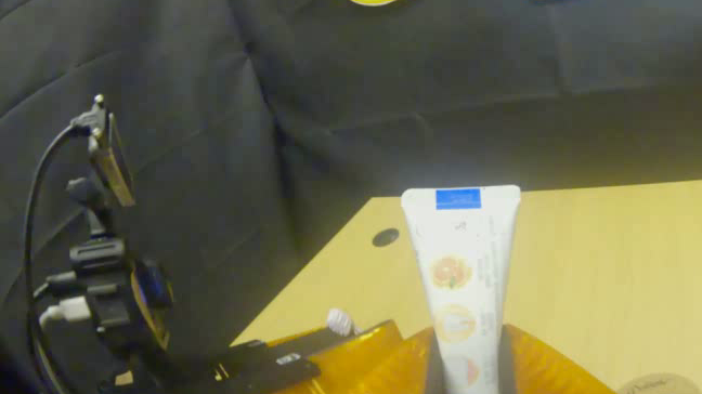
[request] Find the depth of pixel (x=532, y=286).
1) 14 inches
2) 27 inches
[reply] 1) 14 inches
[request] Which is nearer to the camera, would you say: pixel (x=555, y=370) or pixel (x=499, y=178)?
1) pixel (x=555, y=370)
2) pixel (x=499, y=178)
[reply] 1) pixel (x=555, y=370)
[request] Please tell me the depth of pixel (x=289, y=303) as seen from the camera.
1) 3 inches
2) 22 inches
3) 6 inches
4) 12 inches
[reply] 2) 22 inches
